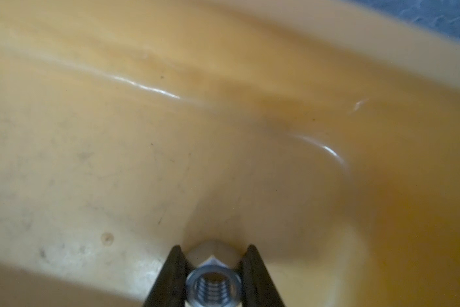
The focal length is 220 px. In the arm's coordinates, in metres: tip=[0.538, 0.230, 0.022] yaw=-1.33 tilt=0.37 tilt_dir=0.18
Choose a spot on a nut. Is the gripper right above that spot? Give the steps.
Nut: pixel (212, 288)
Spot straight below the gripper: (211, 261)
Gap right in the image ≈ 0.001 m
Gap up in the image ≈ -0.008 m
Image right, in the arm's axes = (cos(yaw), sin(yaw)) = (cos(-1.33), sin(-1.33)) = (0.238, -0.971)
Image up, in the arm's axes = (-sin(yaw), cos(yaw)) = (0.971, 0.238)
Move = gap right × image right + gap up × image up = 0.001 × (0.238, -0.971) + (-0.008) × (0.971, 0.238) = (-0.008, -0.003) m
New position = tip + move = (0.538, 0.230) + (-0.008, -0.003) = (0.530, 0.227) m
Distance to move = √((-0.008)² + (-0.003)²) = 0.009 m
Lined up (within 0.02 m)? 0.009 < 0.02, so yes
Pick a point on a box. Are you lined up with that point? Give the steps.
Box: pixel (64, 148)
Spot straight below the gripper: (211, 261)
Gap right in the image ≈ -0.061 m
Gap up in the image ≈ 0.046 m
Image right, in the arm's axes = (cos(yaw), sin(yaw)) = (cos(-1.33), sin(-1.33)) = (0.238, -0.971)
Image up, in the arm's axes = (-sin(yaw), cos(yaw)) = (0.971, 0.238)
Move = gap right × image right + gap up × image up = -0.061 × (0.238, -0.971) + 0.046 × (0.971, 0.238) = (0.030, 0.070) m
New position = tip + move = (0.538, 0.230) + (0.030, 0.070) = (0.568, 0.300) m
Distance to move = √(0.030² + 0.070²) = 0.076 m
Lined up (within 0.02 m)? 0.076 ≥ 0.02, so no
